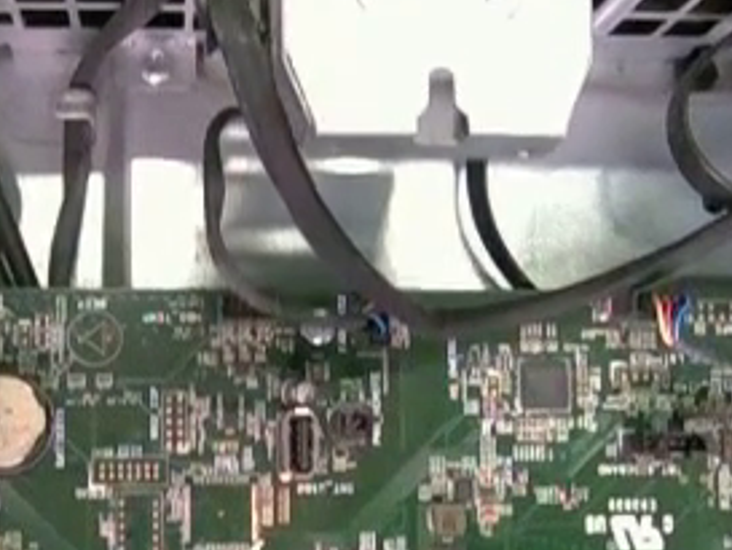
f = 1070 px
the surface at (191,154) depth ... 10 inches
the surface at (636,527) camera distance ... 10 inches
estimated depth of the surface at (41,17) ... 10 inches
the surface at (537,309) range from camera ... 10 inches
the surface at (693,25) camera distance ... 11 inches
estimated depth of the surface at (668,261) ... 10 inches
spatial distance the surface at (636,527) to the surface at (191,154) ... 5 inches
